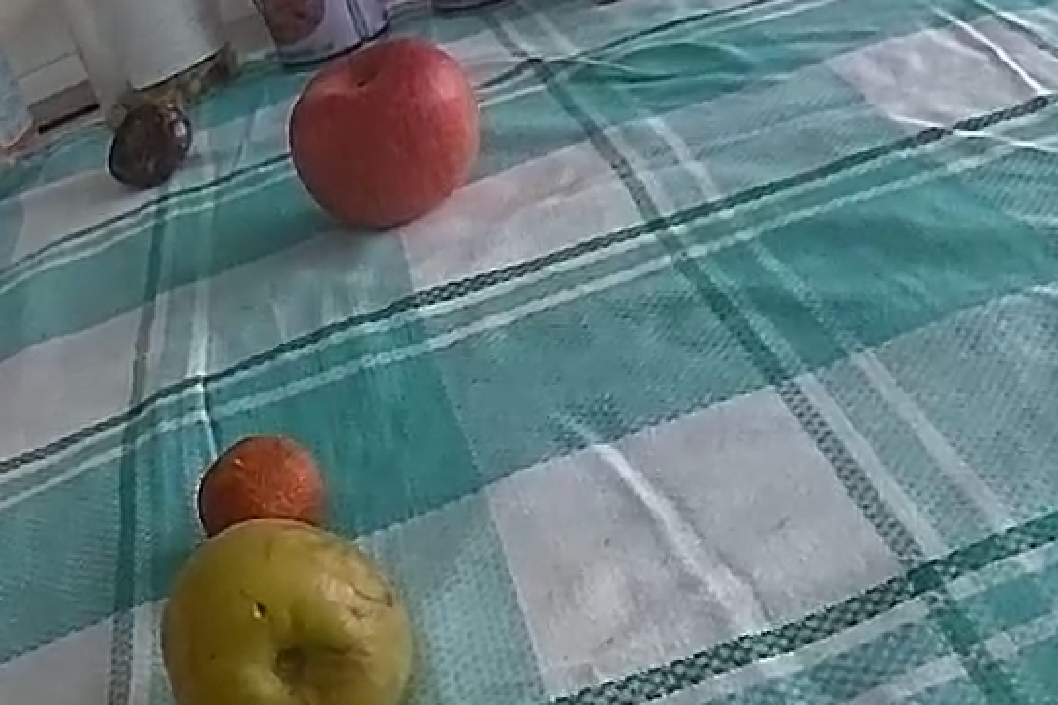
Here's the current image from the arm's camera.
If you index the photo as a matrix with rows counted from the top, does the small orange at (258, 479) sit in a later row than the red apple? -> yes
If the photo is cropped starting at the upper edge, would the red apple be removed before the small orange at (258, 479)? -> yes
